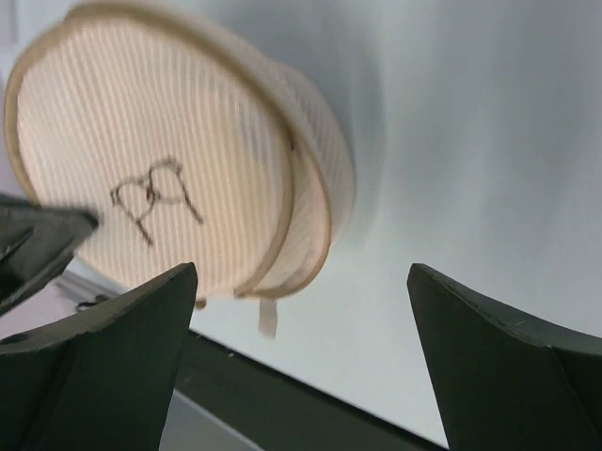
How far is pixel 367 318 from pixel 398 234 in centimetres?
7.6

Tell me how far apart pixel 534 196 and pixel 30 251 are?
28.8 cm

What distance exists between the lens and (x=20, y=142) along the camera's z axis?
8.28 inches

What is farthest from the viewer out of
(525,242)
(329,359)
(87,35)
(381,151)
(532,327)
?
(329,359)

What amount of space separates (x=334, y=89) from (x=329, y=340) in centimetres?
19.9

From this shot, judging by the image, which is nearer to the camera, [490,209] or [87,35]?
[87,35]

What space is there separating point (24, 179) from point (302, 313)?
0.220m

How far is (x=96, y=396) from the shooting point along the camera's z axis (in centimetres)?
8.0

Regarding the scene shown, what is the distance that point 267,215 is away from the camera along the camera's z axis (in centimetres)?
18.4

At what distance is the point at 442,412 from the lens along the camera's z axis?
11.5 cm

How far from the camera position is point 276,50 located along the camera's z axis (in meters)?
0.257

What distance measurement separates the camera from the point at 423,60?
202mm

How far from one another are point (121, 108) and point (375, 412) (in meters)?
0.287

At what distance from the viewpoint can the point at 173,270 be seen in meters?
0.133

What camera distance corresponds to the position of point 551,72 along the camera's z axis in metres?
0.170

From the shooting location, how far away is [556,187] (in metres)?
0.182

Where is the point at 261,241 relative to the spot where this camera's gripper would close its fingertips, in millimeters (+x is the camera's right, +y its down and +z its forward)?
(-20, -9, 41)

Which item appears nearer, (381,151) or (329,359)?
(381,151)

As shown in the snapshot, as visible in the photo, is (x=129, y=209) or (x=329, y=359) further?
(x=329, y=359)

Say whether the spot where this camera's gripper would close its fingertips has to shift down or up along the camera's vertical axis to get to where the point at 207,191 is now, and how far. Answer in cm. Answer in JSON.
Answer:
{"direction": "up", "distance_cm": 3.4}

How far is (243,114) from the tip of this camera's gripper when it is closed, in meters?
0.074

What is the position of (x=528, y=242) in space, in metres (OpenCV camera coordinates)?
(0.120, 0.009, 0.198)

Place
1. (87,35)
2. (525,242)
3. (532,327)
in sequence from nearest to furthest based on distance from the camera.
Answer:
(532,327) → (87,35) → (525,242)

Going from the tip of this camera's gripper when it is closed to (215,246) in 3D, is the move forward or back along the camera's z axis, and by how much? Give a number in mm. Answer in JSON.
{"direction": "forward", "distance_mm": 49}

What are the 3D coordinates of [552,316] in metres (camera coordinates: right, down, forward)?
(0.137, 0.050, 0.201)

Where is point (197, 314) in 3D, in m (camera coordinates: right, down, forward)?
(-0.123, 0.104, 0.434)

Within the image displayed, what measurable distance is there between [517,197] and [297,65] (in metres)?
0.159
